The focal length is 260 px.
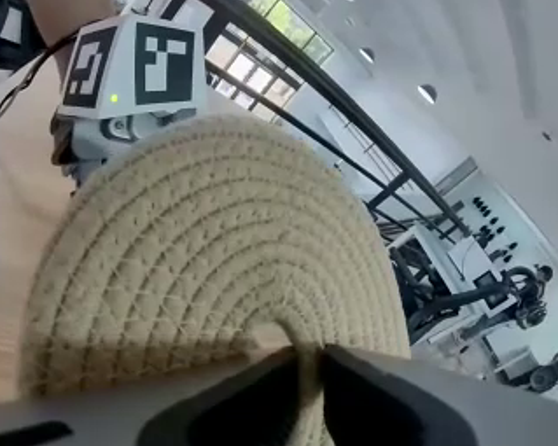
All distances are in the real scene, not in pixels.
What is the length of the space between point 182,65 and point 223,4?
2.536 feet

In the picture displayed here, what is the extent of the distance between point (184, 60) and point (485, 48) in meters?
5.786

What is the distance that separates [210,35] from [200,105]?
32.10 inches

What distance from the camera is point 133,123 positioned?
171mm

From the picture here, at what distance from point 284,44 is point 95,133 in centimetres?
89.9

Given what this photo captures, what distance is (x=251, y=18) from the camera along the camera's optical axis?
0.738 metres

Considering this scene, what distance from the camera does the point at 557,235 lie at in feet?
10.562

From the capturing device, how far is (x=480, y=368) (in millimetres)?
2929

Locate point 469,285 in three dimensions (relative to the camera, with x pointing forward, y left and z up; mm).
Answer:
(1671, -1429, -487)

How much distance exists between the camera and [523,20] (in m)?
2.214

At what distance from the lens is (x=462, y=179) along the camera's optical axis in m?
4.977

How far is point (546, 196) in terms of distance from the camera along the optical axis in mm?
3450

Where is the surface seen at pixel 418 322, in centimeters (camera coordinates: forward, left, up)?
(123.2, -73.0, -53.5)

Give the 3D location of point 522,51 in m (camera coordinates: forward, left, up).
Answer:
(2.707, -3.770, 2.763)

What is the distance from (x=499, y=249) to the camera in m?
4.250

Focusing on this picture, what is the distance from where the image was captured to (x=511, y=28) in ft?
8.336
